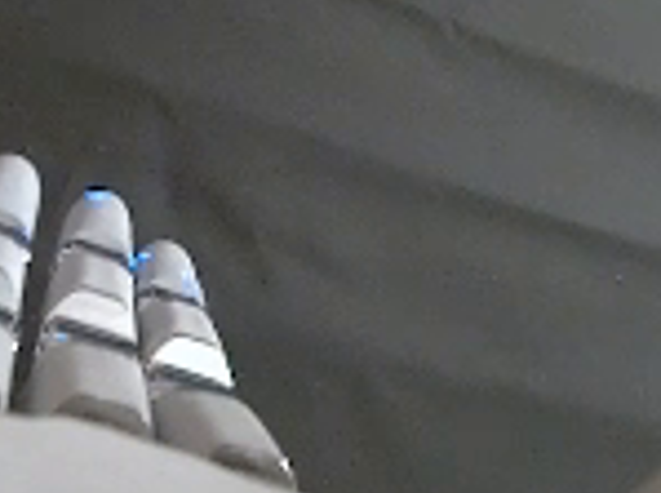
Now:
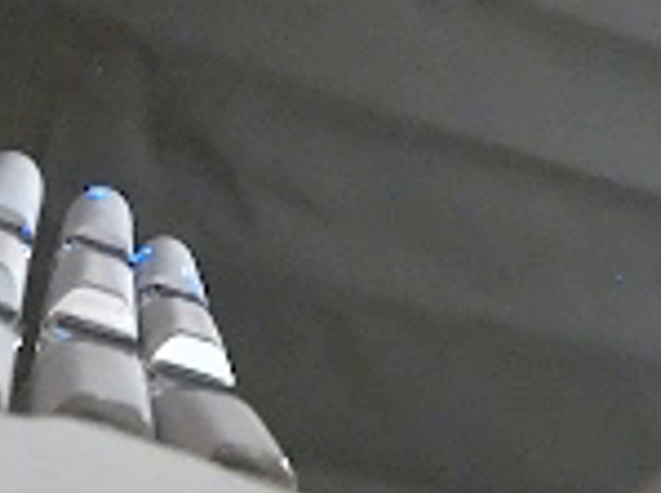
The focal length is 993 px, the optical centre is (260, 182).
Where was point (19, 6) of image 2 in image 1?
[37, 61]
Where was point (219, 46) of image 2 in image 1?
[237, 103]
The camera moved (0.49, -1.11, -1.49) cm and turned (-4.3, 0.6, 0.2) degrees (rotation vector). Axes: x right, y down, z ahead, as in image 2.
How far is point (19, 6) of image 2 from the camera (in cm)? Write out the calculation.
Same point in image 1: (37, 61)
Lens distortion: small, but non-square pixels can throw off triangulation
Estimated depth ≈ 54.6 cm
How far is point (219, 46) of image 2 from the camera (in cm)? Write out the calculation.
Same point in image 1: (237, 103)
Lens distortion: small, but non-square pixels can throw off triangulation
Estimated depth ≈ 57.3 cm
